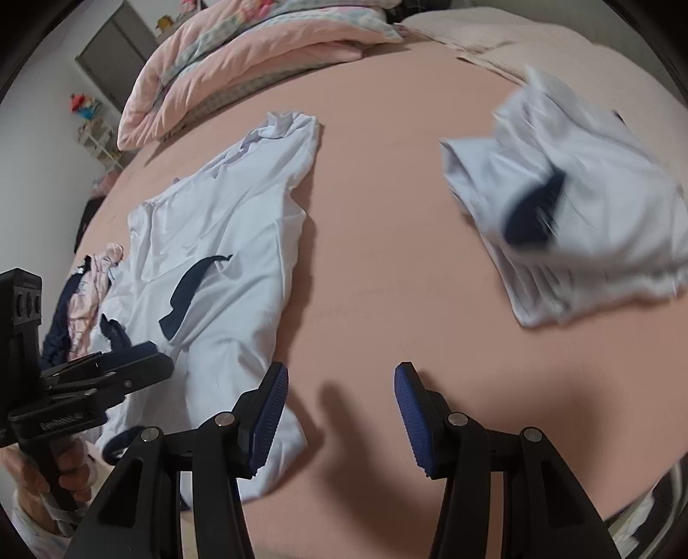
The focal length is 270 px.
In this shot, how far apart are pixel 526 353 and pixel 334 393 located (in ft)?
0.362

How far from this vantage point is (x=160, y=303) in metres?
0.229

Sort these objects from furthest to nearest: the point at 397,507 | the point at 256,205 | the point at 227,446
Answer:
the point at 256,205 → the point at 397,507 → the point at 227,446

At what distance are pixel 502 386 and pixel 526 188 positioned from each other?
96 mm

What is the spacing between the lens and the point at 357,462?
0.121 m

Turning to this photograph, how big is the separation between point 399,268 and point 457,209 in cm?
6.6

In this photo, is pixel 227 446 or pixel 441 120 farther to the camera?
pixel 441 120

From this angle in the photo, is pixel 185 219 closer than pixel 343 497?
No

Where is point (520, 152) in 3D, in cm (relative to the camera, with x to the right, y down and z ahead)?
(7.3, -6.0, 7.7)

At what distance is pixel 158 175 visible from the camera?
0.511 m

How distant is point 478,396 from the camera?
0.116m

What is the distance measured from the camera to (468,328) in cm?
13.4

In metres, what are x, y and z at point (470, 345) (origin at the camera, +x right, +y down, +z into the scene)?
(0.069, 0.025, 0.129)

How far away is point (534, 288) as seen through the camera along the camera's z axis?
0.100m

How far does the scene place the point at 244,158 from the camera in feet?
1.034

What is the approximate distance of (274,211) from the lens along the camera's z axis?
0.648 feet

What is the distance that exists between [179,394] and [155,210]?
1.229 ft
